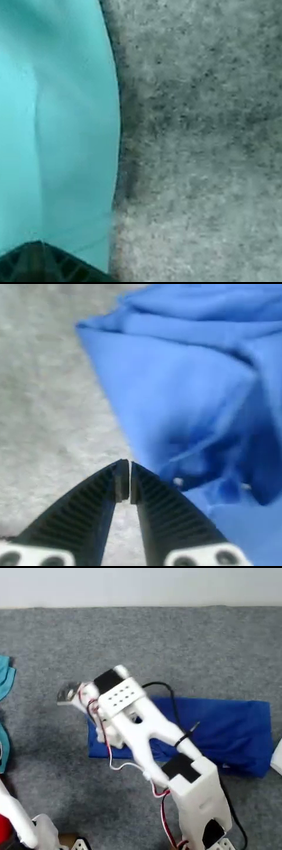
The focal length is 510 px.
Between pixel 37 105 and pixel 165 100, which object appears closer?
pixel 37 105

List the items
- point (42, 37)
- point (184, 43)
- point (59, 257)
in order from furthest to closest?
point (184, 43)
point (42, 37)
point (59, 257)

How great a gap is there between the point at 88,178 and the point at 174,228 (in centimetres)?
5.4

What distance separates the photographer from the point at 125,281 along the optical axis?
0.185 meters

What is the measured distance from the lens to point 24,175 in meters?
0.120

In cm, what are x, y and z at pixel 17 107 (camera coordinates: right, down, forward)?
(-3.1, -0.8, 12.4)

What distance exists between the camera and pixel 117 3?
17.3 centimetres

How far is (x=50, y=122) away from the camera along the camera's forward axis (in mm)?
131

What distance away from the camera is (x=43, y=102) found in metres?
0.130

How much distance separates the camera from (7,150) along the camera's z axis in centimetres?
11.9

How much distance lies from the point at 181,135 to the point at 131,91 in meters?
0.023

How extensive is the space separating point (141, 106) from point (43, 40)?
0.163 ft

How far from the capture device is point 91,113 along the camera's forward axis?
147mm

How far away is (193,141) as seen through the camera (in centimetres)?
17.9

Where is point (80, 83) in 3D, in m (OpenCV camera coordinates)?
(-0.017, -0.017, 0.146)

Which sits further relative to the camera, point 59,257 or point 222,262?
point 222,262

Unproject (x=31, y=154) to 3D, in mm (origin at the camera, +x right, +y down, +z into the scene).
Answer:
(-27, 3, 122)

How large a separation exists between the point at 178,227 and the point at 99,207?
4.8cm

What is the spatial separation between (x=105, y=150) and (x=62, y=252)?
0.039m

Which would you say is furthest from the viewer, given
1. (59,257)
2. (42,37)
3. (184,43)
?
(184,43)

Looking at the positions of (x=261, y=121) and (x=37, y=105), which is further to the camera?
(x=261, y=121)

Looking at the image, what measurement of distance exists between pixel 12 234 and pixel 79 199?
0.079ft

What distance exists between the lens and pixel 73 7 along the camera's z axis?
0.511 ft
